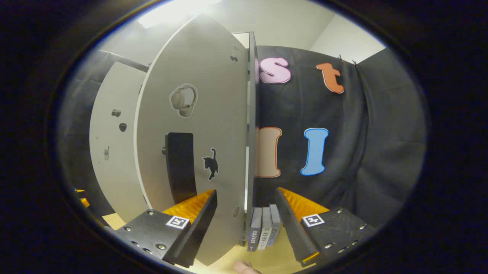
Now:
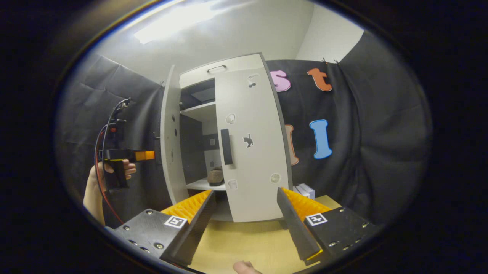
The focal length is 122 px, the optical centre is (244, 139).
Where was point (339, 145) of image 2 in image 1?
[335, 162]
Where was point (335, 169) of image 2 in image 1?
[322, 190]
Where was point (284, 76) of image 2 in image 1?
[285, 65]
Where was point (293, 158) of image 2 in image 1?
[273, 170]
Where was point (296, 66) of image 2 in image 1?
[304, 56]
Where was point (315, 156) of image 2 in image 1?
[303, 171]
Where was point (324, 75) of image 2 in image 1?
[337, 73]
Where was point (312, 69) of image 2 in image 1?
[323, 64]
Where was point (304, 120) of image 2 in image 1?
[299, 124]
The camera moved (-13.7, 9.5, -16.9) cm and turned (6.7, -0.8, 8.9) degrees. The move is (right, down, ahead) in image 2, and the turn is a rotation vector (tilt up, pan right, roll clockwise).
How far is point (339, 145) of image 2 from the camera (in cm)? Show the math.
Same point in image 1: (335, 162)
Lens distortion: too large to triangulate
Depth by eye ≈ 75.4 cm
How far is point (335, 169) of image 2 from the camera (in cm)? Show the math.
Same point in image 1: (322, 190)
Lens distortion: too large to triangulate
Depth by eye ≈ 75.6 cm
